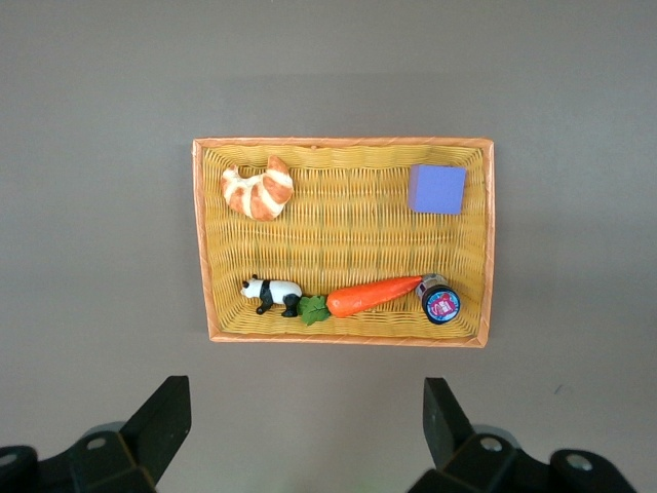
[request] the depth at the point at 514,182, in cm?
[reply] About 57.1 cm.
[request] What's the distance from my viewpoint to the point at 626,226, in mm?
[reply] Depth: 575 mm.
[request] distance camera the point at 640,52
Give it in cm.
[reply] It's about 53.5 cm away.
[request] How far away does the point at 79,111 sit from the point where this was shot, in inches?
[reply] Its depth is about 22.9 in.
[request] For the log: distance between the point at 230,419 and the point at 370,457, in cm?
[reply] The distance is about 24.1 cm.
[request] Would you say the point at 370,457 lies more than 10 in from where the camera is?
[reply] yes
